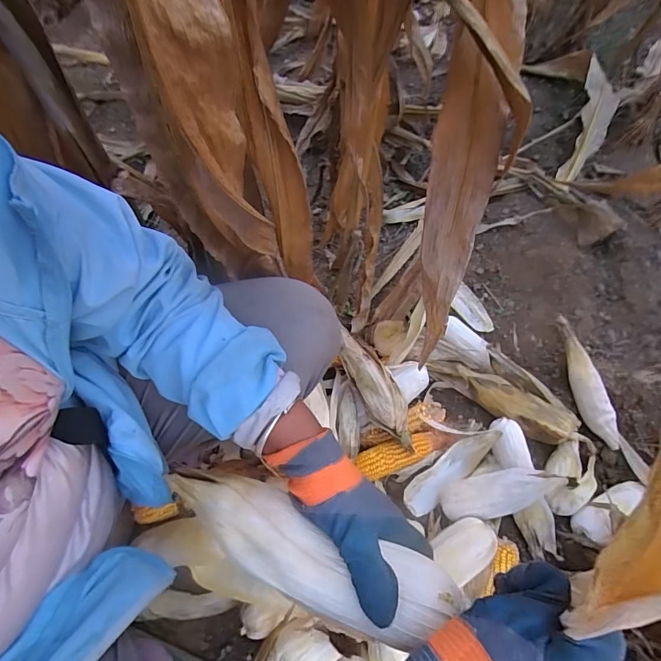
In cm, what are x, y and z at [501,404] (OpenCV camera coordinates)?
(31.2, 13.5, 71.0)

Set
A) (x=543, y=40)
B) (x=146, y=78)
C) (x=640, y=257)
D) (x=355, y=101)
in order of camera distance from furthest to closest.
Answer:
(x=543, y=40) > (x=640, y=257) > (x=355, y=101) > (x=146, y=78)

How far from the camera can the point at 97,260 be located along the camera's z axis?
0.273m

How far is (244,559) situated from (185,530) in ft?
1.159

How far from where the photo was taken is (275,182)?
1.203 feet

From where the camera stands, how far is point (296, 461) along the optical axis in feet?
1.034

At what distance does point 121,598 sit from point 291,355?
10.01 inches

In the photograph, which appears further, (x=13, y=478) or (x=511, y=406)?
(x=511, y=406)

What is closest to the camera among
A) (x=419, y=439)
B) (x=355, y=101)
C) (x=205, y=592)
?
(x=355, y=101)

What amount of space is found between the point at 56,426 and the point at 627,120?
157.0 cm

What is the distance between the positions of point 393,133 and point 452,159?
0.758 metres

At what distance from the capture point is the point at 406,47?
1.450 metres

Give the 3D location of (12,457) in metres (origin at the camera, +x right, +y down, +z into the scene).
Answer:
(-0.203, 0.081, 0.248)

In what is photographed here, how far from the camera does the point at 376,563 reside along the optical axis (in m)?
0.275

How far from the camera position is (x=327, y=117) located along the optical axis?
105.9 cm

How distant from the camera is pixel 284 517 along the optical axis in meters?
0.308

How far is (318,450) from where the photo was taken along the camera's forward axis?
312 millimetres

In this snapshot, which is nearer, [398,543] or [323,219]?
[398,543]

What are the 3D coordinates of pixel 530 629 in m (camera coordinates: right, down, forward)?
(0.112, 0.168, 0.219)

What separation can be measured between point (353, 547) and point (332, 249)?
79.7cm

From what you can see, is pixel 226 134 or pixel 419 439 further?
pixel 419 439

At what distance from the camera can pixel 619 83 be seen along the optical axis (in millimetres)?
1301

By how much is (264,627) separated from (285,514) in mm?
371
